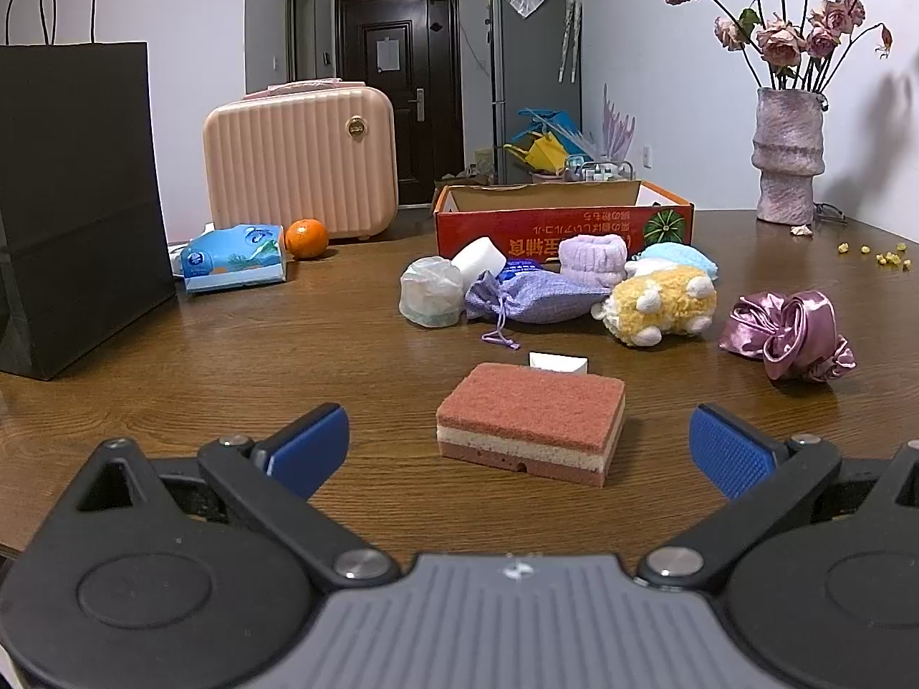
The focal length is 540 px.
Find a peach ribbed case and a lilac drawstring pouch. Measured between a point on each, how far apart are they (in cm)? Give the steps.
Peach ribbed case: at (286, 157), depth ≈ 74.0 cm
Lilac drawstring pouch: at (537, 296), depth ≈ 46.0 cm
Gap in the image plane ≈ 41.5 cm
Depth gap = 74.0 - 46.0 = 28.0 cm
Straight-line distance = √(gap in the image plane² + depth gap²) = √(41.5² + 28.0²) = 50.1 cm
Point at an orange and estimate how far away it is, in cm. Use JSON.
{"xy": [306, 238], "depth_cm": 70.8}
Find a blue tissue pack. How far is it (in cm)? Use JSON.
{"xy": [243, 254], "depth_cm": 59.3}
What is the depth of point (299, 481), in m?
0.106
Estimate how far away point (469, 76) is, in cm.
479.3
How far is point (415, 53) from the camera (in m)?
4.652
